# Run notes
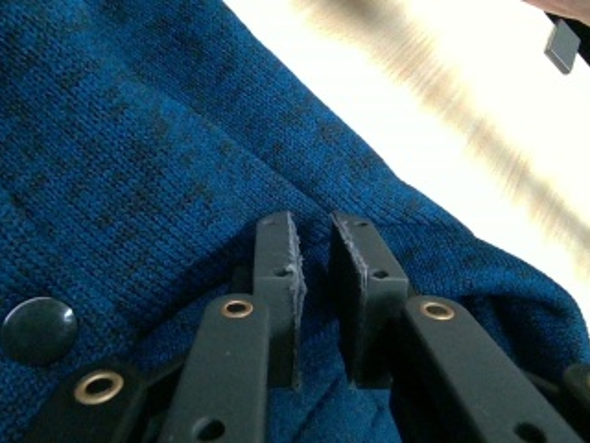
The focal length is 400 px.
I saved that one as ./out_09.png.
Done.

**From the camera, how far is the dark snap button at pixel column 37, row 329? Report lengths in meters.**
0.08

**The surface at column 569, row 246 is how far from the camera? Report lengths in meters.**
0.19

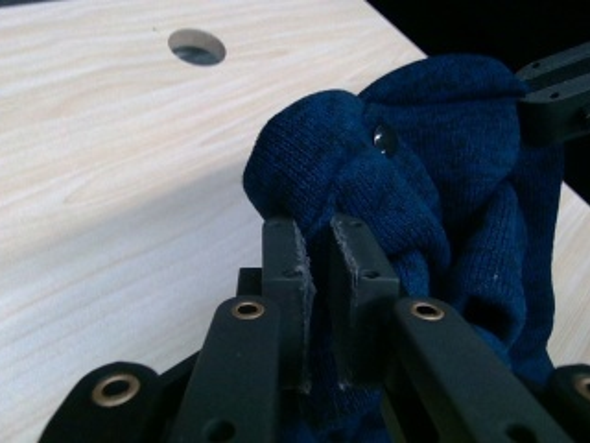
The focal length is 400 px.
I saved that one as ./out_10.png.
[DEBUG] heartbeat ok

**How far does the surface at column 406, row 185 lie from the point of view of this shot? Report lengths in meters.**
0.12

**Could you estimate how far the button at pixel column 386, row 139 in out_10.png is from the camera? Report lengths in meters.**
0.14

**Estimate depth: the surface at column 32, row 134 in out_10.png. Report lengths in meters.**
0.25

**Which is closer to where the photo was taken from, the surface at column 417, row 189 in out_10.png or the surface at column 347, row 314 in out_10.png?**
surface at column 347, row 314 in out_10.png

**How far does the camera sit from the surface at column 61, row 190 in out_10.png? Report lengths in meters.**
0.24

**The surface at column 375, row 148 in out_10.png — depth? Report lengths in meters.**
0.13

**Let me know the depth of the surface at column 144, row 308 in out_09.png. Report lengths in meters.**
0.08

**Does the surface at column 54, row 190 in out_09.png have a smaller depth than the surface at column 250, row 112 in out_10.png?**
Yep.

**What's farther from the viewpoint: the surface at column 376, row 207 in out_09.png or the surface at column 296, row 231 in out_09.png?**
surface at column 376, row 207 in out_09.png

